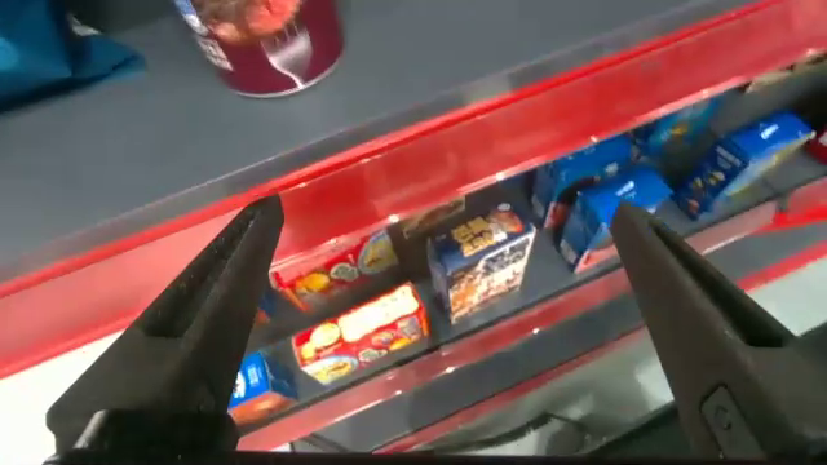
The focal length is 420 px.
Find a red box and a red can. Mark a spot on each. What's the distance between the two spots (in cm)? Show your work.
Red box: at (380, 327), depth: about 44.8 cm
Red can: at (268, 39), depth: about 16.8 cm
Offset across the image: about 17.6 cm
Depth offset = 44.8 - 16.8 = 28.0 cm
Total distance = sqrt(offset across the image^2 + depth offset^2) = sqrt(17.6^2 + 28.0^2) = 33.1 cm
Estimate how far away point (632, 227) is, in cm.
11.2
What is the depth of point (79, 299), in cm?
16.9
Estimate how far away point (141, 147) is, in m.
0.182
